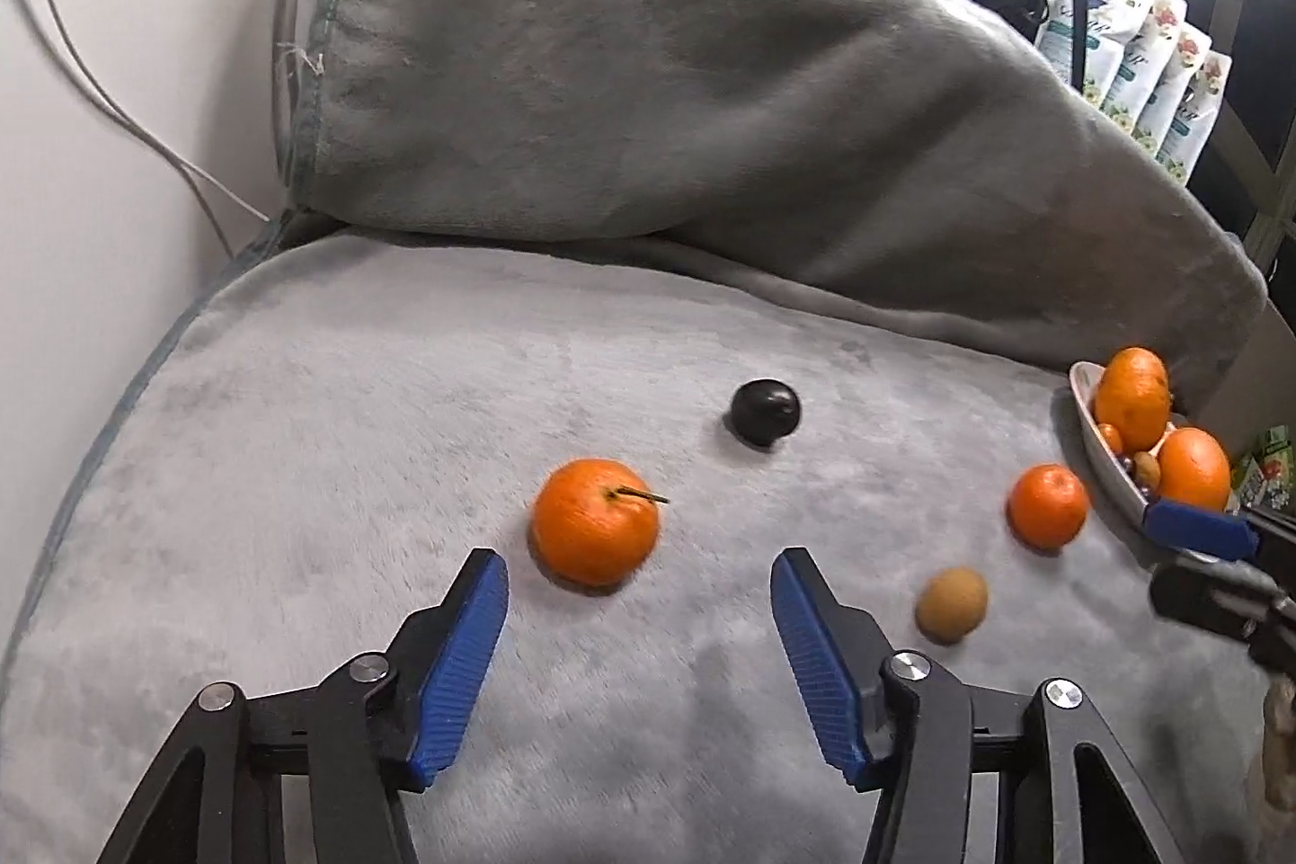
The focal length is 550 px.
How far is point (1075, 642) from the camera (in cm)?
17.0
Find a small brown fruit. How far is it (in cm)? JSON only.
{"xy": [952, 603], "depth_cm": 16.0}
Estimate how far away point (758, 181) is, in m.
0.252
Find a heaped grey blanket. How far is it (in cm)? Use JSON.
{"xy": [696, 70], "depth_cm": 21.8}
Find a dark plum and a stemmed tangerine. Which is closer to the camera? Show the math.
Dark plum: at (765, 411), depth ~ 20.3 cm
Stemmed tangerine: at (594, 521), depth ~ 14.6 cm
Comparison: 14.6 < 20.3
Answer: stemmed tangerine
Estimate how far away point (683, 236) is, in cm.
29.3
